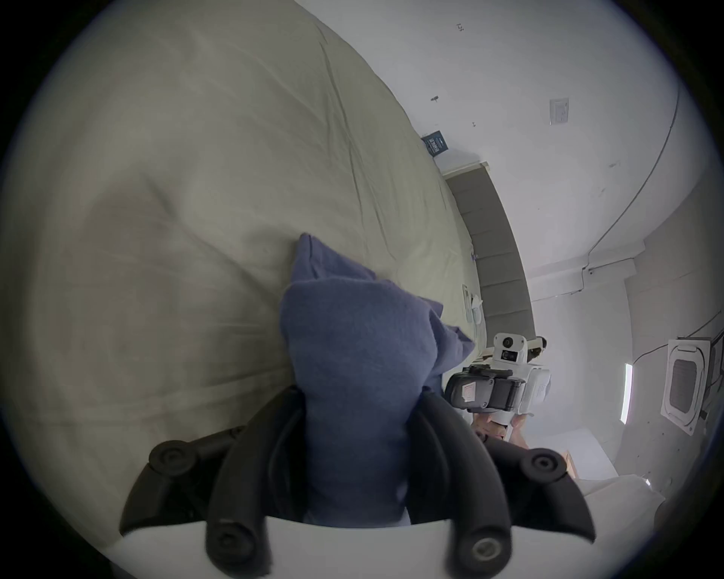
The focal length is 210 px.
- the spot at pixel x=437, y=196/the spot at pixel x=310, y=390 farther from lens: spot at pixel x=437, y=196
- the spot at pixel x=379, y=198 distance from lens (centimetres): 23.1
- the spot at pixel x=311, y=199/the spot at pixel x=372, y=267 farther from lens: spot at pixel x=372, y=267
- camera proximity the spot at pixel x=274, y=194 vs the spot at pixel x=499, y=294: spot at pixel x=274, y=194
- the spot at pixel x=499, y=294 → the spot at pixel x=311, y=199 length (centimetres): 113.3
